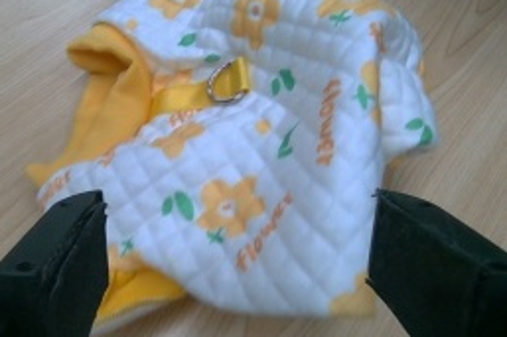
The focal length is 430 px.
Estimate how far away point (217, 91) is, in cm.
20.6
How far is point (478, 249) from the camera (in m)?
0.07
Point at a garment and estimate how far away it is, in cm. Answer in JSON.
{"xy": [237, 182], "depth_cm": 17.4}
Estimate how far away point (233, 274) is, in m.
0.16
